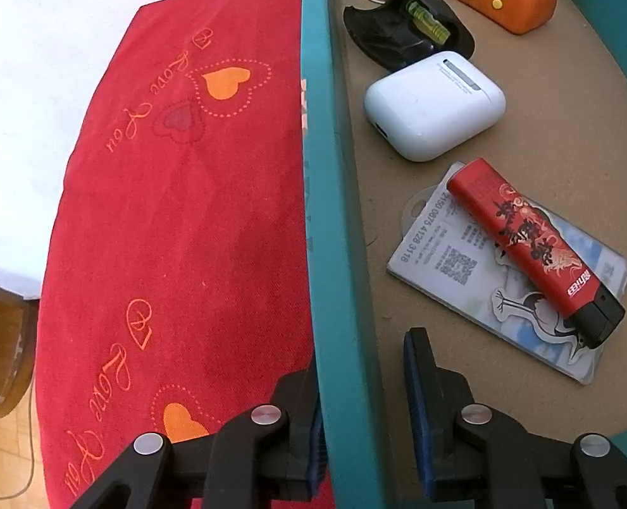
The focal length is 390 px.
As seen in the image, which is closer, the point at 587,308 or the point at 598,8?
the point at 587,308

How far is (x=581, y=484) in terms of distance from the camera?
4.9 cm

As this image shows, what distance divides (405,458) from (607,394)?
0.081m

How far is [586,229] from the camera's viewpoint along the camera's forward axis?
0.132 metres

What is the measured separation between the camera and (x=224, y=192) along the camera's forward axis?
0.548 feet

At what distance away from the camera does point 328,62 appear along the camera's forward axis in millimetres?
115

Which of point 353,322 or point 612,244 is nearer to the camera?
point 353,322

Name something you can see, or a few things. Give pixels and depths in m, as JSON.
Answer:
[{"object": "card", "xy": [440, 258], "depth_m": 0.134}, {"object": "black case", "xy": [409, 24], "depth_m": 0.173}, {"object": "white earbud case", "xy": [434, 104], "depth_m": 0.141}, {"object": "red lighter", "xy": [535, 243], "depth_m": 0.120}]

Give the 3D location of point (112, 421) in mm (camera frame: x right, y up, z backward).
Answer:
(-87, -69, -137)

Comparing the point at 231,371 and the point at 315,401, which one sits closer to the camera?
the point at 315,401

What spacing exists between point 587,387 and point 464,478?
0.087m

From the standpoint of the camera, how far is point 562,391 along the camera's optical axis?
113 millimetres

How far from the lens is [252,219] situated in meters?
0.160

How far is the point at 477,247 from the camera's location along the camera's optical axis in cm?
13.3

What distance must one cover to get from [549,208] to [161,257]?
166 mm

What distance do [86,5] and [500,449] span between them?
410mm

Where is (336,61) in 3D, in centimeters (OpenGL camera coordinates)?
(0.6, 7.1, -13.1)

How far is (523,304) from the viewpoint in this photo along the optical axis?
0.403 feet
